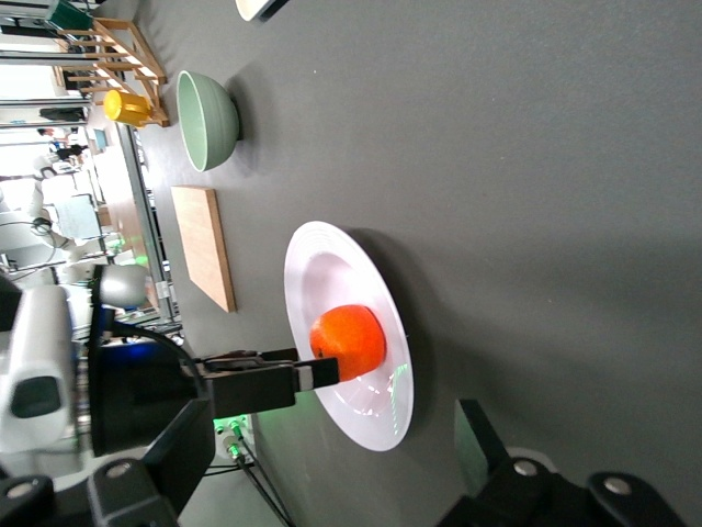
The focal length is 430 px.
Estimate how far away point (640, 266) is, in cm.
19.8
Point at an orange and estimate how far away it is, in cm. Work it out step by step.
Pixel: (349, 342)
Edges: (334, 309), (362, 375)
Size in the image = √((362 - 334)² + (375 - 309)²) = 72 px
Physical size ≈ 6.1 cm
Depth = focal length × physical size / size in the image = 430 × 6.1 / 72 = 36.4 cm
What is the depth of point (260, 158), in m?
0.546
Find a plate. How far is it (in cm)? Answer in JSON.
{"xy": [368, 422], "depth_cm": 39.7}
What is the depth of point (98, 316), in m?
0.284
